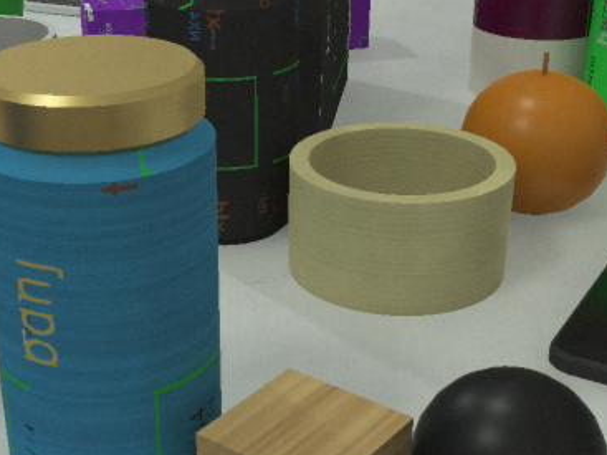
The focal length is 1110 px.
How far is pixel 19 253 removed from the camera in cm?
27.3

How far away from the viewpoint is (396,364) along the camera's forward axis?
40.2 cm

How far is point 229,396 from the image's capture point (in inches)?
15.00

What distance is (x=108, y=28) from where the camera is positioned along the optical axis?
0.729 metres

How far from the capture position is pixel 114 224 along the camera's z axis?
0.266 meters

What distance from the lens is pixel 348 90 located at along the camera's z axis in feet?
2.297

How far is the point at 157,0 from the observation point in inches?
17.87

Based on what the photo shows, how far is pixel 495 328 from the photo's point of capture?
0.428 meters
